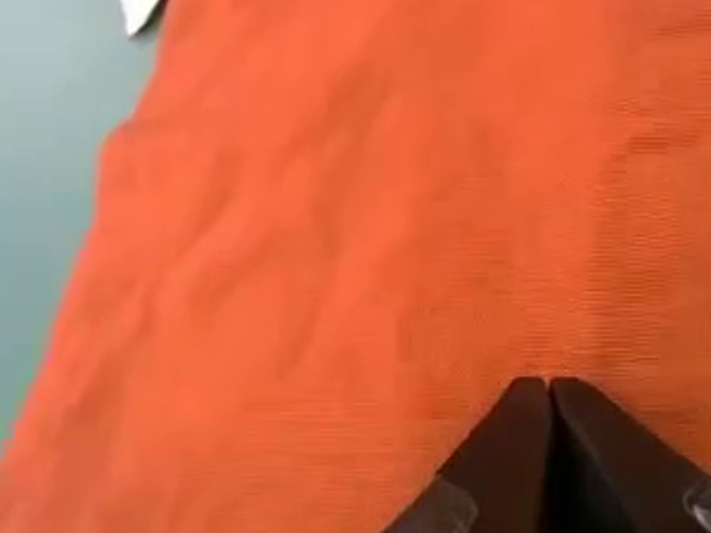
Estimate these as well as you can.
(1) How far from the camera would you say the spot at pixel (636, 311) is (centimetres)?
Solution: Its depth is about 12.0 centimetres.
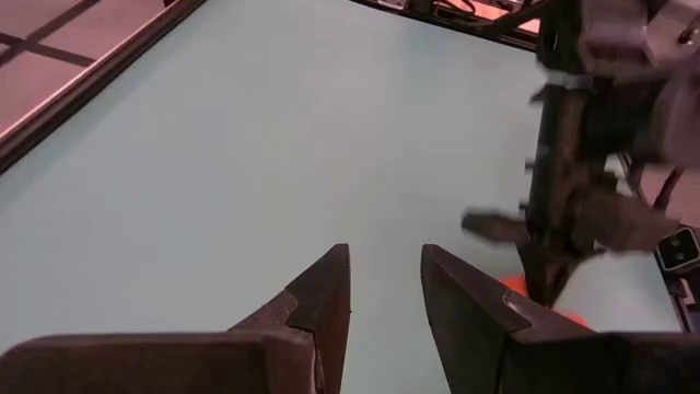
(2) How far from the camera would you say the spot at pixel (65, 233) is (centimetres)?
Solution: Its depth is about 33.0 centimetres.
